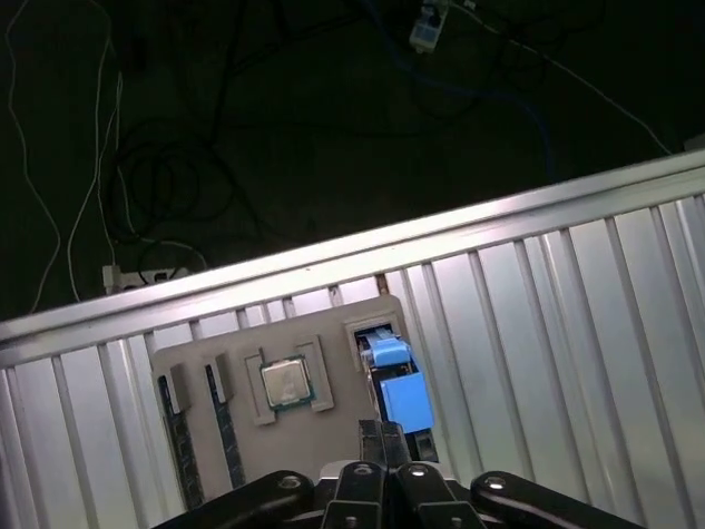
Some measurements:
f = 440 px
Point to the grey tray.
(333, 333)
How far do you reckon the spot at (389, 476) is from the processor chip near (285, 383) in inches? Digits only.
9.2
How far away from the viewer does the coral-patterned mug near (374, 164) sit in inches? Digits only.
can't see any coral-patterned mug
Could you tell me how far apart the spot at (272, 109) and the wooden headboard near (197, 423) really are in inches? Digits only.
can't see any wooden headboard
